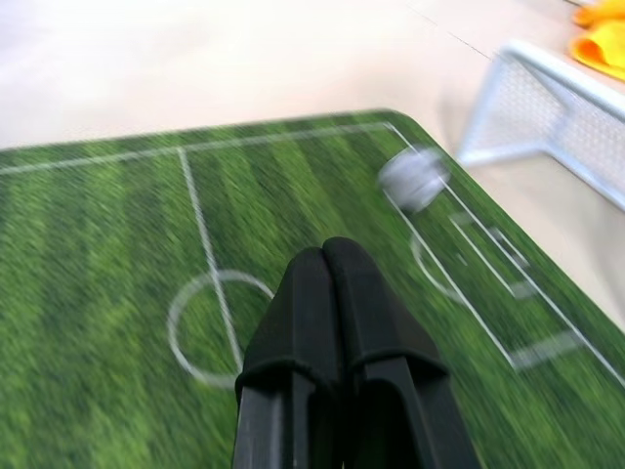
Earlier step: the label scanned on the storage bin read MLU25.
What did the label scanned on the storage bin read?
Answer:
The label on the storage bin read MLU25.
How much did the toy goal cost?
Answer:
Can't tell from the photo.
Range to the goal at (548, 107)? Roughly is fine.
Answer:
Around 21 cm.
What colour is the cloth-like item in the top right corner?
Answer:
It is yellow-orange.
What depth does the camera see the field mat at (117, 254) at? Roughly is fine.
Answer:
Its depth is about 13 cm.
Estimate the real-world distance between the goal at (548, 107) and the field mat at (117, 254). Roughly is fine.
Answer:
The distance is about 22 cm.
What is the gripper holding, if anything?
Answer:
Nothing; its fingers look closed and empty.
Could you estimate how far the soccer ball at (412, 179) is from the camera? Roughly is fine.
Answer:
The soccer ball at (412, 179) sits about 16 cm away.
